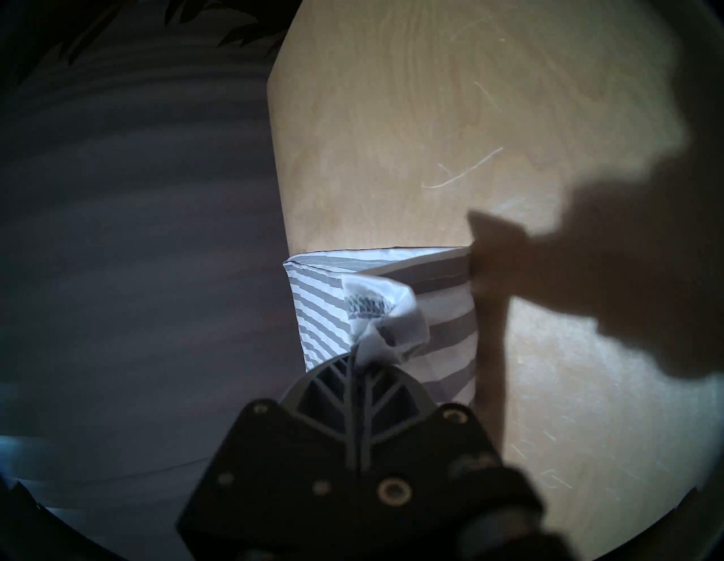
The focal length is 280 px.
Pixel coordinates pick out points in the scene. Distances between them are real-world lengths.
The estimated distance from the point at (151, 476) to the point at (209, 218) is 1.039 m.
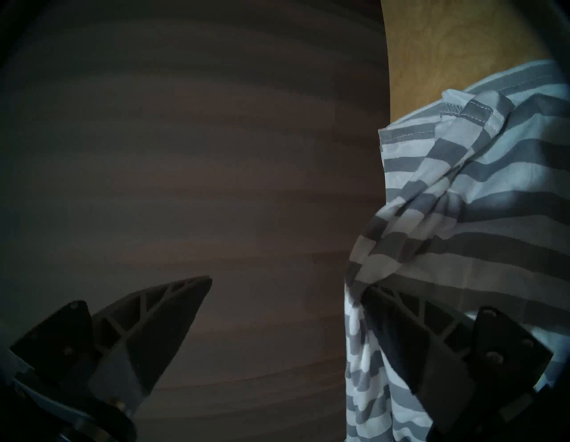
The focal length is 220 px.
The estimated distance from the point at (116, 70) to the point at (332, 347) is 1.248 m.
